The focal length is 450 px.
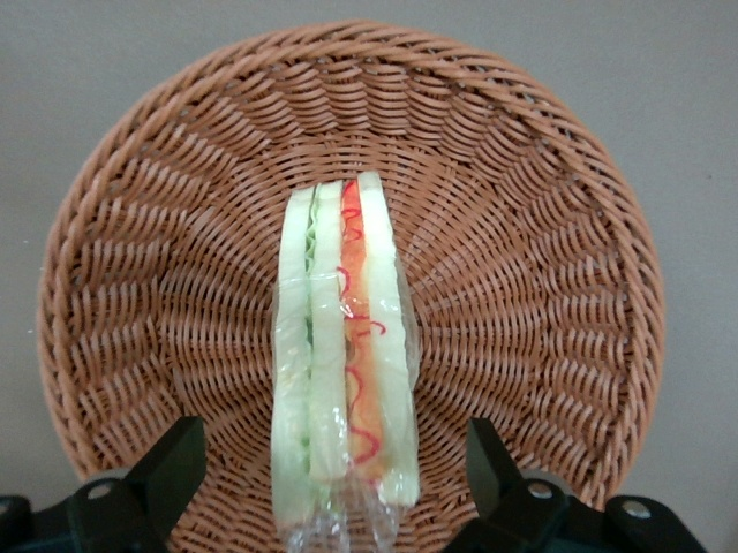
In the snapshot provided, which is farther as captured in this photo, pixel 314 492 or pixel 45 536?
pixel 314 492

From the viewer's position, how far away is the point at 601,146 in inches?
7.62

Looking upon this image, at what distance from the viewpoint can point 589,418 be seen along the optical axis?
22.6cm

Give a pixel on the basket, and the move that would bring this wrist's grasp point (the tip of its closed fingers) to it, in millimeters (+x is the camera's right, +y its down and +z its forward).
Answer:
[542, 242], offset (102, -74, 73)

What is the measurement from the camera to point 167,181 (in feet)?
0.718

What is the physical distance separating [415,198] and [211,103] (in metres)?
0.109

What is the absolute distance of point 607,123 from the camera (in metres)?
0.251

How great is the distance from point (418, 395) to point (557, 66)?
201mm

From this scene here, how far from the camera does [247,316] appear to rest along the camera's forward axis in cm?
24.7

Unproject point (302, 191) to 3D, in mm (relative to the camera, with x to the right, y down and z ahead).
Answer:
(-34, -45, 219)

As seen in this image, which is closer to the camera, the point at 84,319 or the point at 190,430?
the point at 190,430

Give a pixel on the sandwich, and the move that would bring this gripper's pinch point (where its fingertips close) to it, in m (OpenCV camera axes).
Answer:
[344, 366], offset (0.002, -0.023, -0.009)

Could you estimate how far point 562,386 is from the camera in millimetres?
240

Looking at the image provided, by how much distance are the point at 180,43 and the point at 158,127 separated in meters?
0.082

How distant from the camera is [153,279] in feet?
0.801

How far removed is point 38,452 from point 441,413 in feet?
0.811

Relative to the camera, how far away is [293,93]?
0.209 meters

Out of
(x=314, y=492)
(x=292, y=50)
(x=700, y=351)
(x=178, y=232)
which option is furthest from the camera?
(x=700, y=351)

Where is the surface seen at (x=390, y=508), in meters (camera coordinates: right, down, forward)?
(0.006, 0.071, 0.139)
